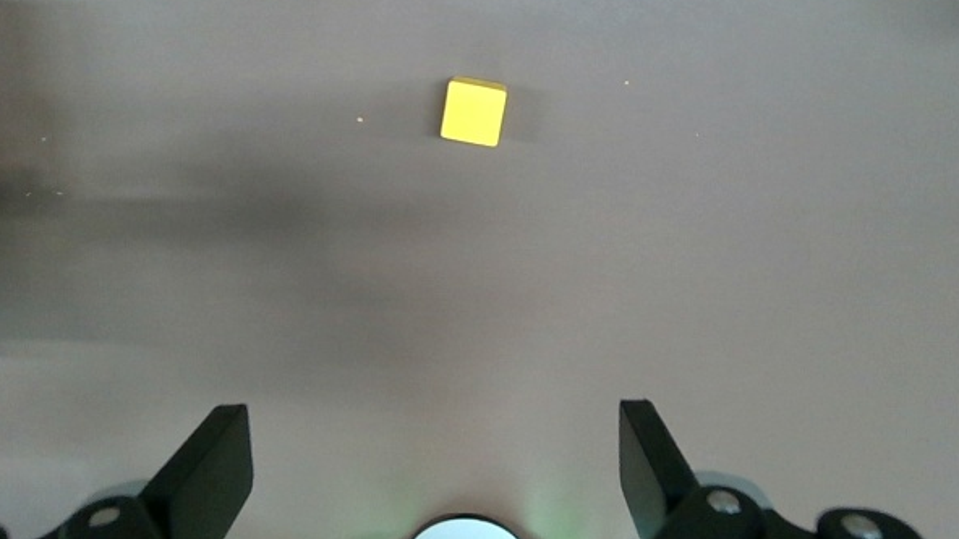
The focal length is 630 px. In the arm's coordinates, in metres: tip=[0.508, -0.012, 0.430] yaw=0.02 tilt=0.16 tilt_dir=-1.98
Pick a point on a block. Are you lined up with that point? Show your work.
Block: at (473, 112)
Where the gripper would land: (489, 140)
Offset right in the picture: about -0.014 m
Offset up in the picture: about 0.023 m
Picture right, in the arm's axes = (cos(yaw), sin(yaw)) = (cos(0.02), sin(0.02)) = (1.000, 0.020)
Picture up, in the arm's axes = (-sin(yaw), cos(yaw)) = (-0.020, 1.000)
Move = offset right * picture right + offset up * picture up = -0.014 * (1.000, 0.020) + 0.023 * (-0.020, 1.000) = (-0.014, 0.023) m
Target = tip + move = (0.508, -0.012) + (-0.014, 0.023) = (0.494, 0.011) m
Length of the move = sqrt((-0.014)^2 + 0.023^2) = 0.027 m
Lined up (within 0.02 m)? 0.027 >= 0.02, so no
